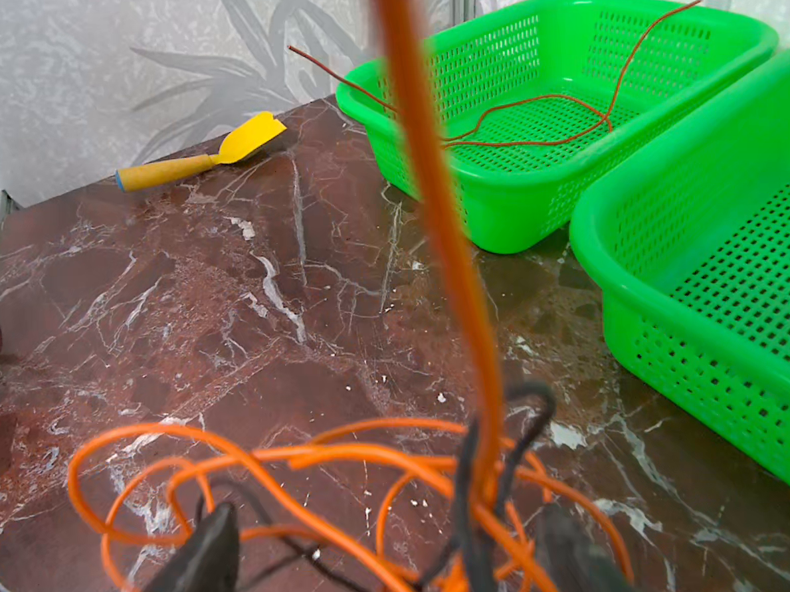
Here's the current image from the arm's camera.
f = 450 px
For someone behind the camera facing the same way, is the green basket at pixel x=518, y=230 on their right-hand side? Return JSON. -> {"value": "yes"}
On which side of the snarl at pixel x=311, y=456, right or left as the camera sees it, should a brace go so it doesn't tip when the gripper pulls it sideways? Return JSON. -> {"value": "right"}
